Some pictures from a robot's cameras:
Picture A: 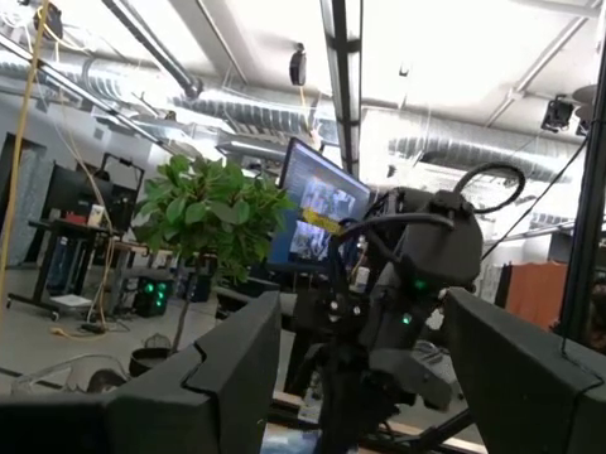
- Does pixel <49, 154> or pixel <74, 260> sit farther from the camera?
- Pixel <49, 154>.
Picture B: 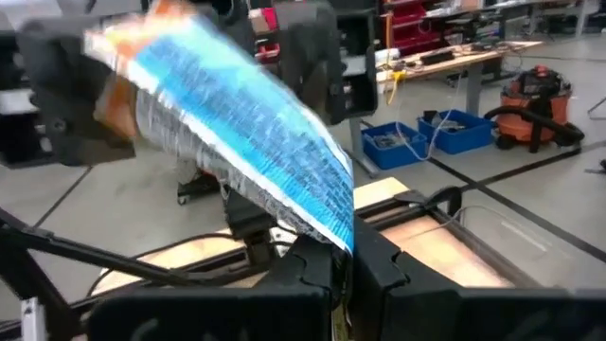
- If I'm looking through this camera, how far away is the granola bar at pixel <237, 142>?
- About 0.08 metres.
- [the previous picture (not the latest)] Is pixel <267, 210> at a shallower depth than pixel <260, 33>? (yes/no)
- Yes.
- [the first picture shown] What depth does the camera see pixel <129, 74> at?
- About 4.67 metres.
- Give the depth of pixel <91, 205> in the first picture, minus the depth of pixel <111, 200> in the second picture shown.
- 1.15 metres.
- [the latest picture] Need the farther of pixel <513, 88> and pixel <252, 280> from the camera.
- Pixel <513, 88>.
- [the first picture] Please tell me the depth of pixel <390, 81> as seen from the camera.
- About 3.82 metres.
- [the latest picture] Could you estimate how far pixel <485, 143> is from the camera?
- About 2.62 metres.
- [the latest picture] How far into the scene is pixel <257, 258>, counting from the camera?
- About 0.58 metres.
